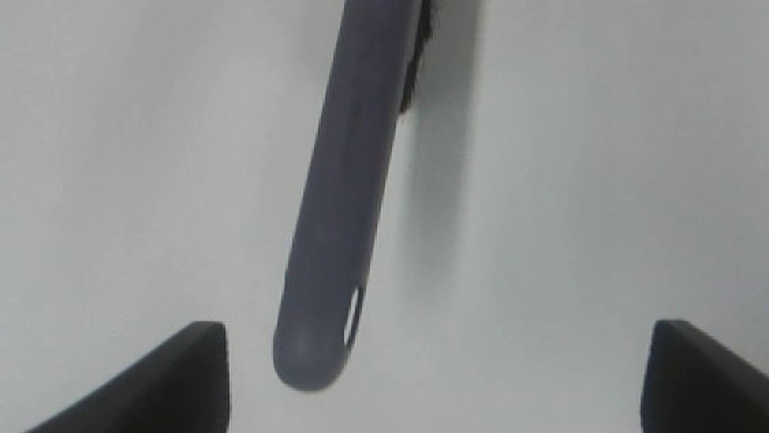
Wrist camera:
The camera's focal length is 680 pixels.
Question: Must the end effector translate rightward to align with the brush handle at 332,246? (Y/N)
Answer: N

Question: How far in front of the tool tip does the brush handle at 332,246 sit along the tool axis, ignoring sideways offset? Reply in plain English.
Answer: 11.4 cm forward.

